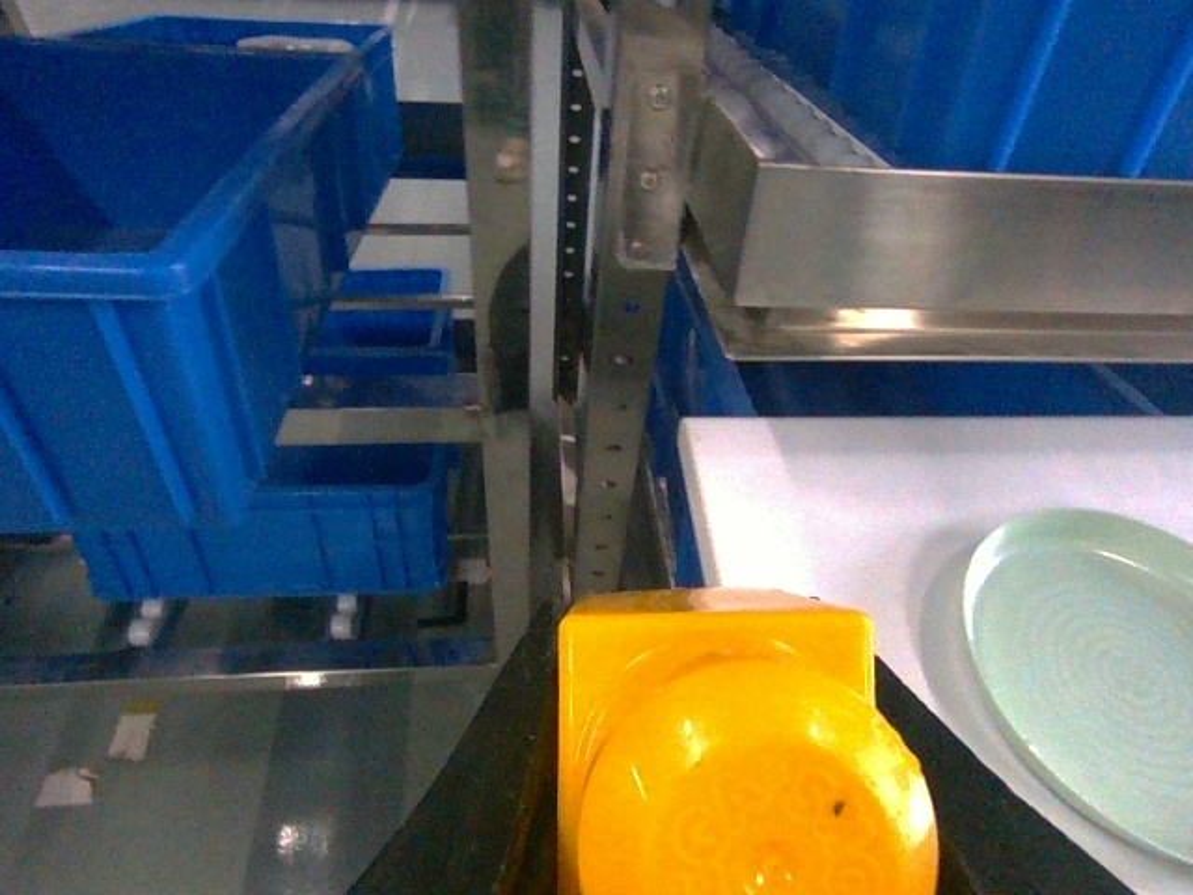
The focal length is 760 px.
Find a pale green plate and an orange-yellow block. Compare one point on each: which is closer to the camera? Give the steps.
Pale green plate: at (1078, 595), depth: about 40.0 cm
Orange-yellow block: at (731, 759), depth: about 6.1 cm
Depths: 6.1 < 40.0
Closer: orange-yellow block
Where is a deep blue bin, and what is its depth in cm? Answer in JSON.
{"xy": [176, 256], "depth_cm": 34.9}
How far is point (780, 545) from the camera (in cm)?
41.5
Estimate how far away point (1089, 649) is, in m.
0.379
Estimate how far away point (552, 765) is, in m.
0.075
